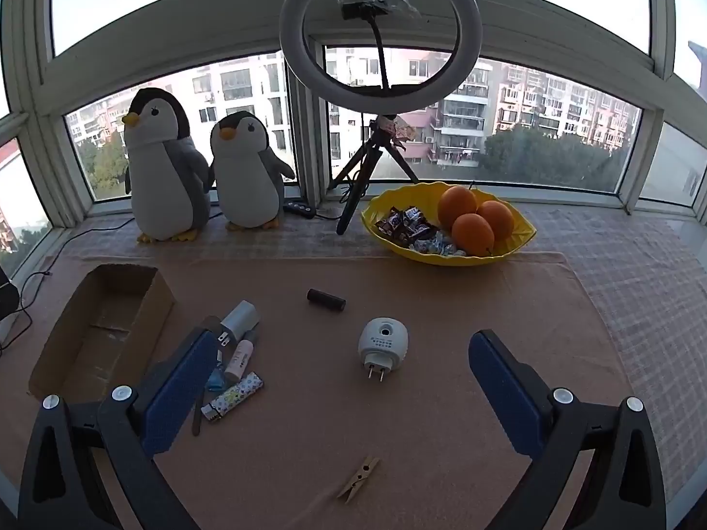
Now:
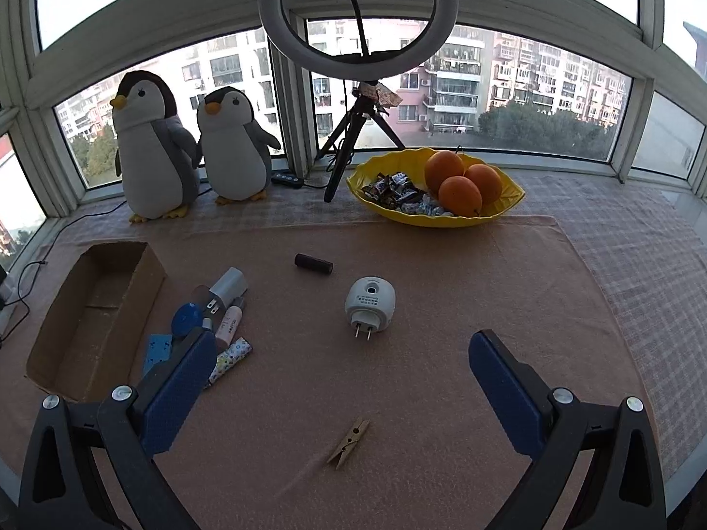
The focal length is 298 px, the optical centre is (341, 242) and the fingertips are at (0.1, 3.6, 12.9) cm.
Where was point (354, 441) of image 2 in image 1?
[364, 477]
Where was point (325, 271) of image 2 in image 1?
[338, 308]
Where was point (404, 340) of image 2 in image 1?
[415, 381]
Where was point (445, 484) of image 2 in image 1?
[449, 519]
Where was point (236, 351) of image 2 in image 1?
[247, 385]
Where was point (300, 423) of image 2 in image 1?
[310, 459]
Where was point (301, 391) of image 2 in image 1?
[311, 429]
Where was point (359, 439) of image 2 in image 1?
[368, 476]
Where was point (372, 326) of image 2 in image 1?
[385, 368]
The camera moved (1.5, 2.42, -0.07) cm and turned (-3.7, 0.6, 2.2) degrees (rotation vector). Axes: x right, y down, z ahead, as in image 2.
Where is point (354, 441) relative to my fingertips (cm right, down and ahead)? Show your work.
In image 1: (364, 477)
Lens distortion: too large to triangulate
Depth ≈ 23.0 cm
Right of the camera ≈ 1.1 cm
Down from the camera ≈ 18.3 cm
Offset = (right, down, depth) - fingertips = (1.1, 18.3, 23.0) - (0.1, 3.6, 12.9) = (1.0, 14.7, 10.1) cm
Between the fingers? no
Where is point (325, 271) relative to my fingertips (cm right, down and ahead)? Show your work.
In image 1: (338, 308)
Lens distortion: too large to triangulate
Depth ≈ 39.4 cm
Right of the camera = (x - centre x) · depth / focal length = (325 - 341) · 39.4 / 298 = -2.1 cm
Down from the camera = (y - centre y) · depth / focal length = (271 - 242) · 39.4 / 298 = 3.8 cm
Offset = (right, down, depth) - fingertips = (-2.1, 3.8, 39.4) - (0.1, 3.6, 12.9) = (-2.2, 0.2, 26.5) cm
Between the fingers? no
